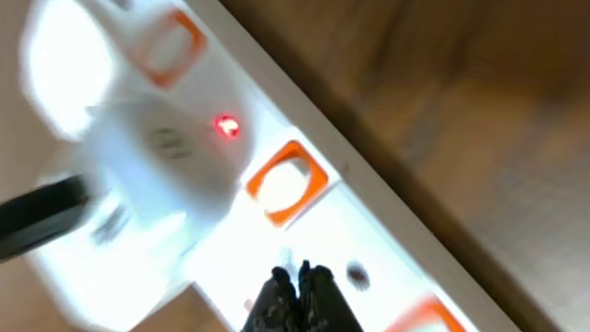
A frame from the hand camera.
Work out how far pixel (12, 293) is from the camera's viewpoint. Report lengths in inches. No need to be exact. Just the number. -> 12
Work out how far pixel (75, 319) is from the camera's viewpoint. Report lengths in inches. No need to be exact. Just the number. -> 11
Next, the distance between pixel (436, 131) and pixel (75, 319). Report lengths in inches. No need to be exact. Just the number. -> 9
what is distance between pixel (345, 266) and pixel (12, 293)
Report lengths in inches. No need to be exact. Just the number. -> 10
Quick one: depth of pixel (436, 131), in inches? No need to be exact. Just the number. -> 5
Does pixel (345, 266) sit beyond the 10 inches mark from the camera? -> No.
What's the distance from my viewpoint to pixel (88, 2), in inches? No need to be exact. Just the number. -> 6
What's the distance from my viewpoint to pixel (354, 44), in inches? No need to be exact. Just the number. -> 5
